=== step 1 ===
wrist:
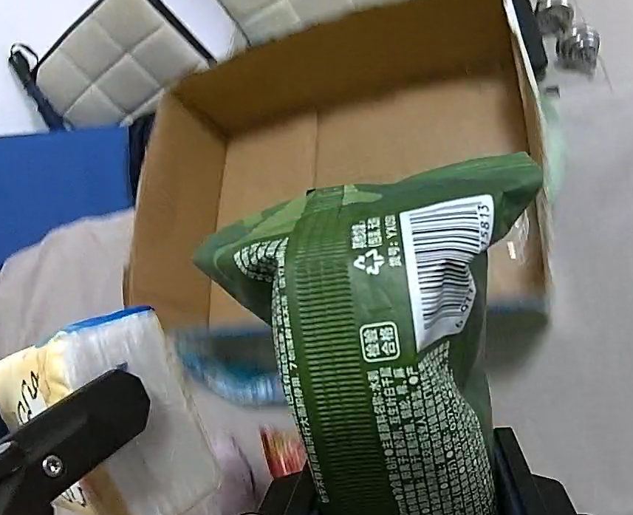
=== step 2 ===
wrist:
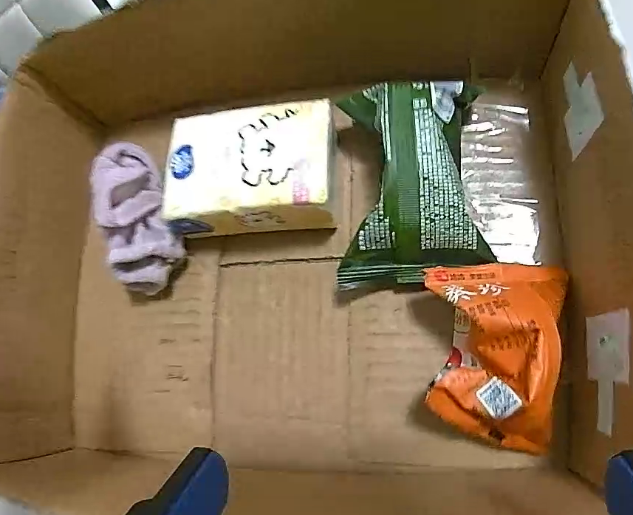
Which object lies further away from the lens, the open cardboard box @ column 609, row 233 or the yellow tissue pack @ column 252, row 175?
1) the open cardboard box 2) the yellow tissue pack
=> 2
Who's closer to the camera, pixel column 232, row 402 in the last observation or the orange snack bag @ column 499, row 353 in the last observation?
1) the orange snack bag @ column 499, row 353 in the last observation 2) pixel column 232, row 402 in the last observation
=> 1
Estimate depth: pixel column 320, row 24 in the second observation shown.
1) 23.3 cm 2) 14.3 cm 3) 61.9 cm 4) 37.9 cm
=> 1
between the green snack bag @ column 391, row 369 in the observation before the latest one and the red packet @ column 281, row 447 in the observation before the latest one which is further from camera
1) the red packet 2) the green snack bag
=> 1
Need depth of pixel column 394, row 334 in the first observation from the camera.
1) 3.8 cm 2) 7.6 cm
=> 2
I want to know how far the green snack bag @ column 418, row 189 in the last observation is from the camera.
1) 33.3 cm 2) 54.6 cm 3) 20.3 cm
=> 3
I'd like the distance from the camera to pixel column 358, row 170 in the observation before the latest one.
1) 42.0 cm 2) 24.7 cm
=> 1
